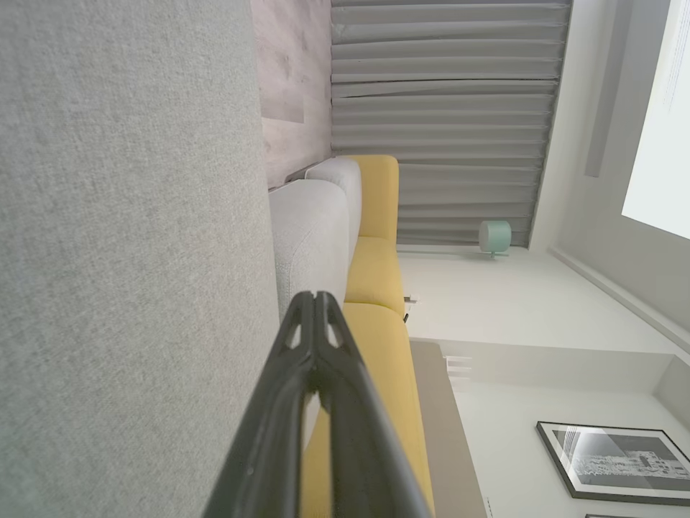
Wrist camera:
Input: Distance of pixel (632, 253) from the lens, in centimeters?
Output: I'd say 261.9 centimeters.
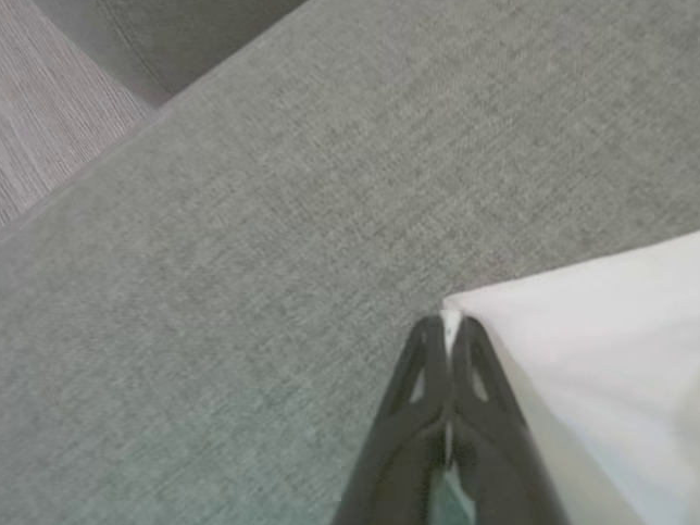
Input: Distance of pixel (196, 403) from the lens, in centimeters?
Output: I'd say 10.9 centimeters.
